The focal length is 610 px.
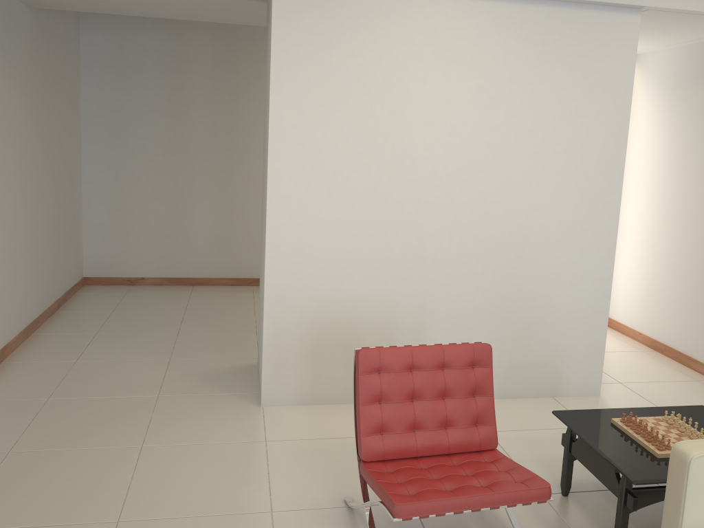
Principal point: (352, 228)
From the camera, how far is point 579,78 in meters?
4.13

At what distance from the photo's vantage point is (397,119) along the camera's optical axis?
155 inches

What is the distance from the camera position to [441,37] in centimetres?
392

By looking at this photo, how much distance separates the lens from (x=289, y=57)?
3.77 metres

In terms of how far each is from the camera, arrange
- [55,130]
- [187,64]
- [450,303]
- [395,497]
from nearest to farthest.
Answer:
[395,497], [450,303], [55,130], [187,64]

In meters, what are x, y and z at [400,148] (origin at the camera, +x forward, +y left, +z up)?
(3.98, -0.32, 0.52)

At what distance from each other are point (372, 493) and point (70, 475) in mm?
1564

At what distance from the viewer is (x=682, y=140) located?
5364mm

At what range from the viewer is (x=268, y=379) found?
13.3 ft

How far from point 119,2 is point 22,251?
218 centimetres

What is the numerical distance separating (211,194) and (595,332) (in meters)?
4.54

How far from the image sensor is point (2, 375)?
172 inches

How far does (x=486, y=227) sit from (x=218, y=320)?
9.76 feet

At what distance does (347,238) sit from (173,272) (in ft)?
12.7

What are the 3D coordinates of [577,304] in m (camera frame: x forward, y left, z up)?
(4.37, -1.62, -0.55)

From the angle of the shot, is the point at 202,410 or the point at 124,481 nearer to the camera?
the point at 124,481

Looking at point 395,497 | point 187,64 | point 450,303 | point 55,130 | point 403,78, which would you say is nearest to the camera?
point 395,497

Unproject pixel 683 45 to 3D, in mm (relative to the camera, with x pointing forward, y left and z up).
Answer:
(5383, -2928, 1613)

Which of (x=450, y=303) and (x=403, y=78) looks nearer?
(x=403, y=78)

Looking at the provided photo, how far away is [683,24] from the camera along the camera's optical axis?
4.54 meters

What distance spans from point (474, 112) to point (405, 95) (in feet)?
1.60

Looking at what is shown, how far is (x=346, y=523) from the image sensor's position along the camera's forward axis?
112 inches

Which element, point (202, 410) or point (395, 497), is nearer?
point (395, 497)
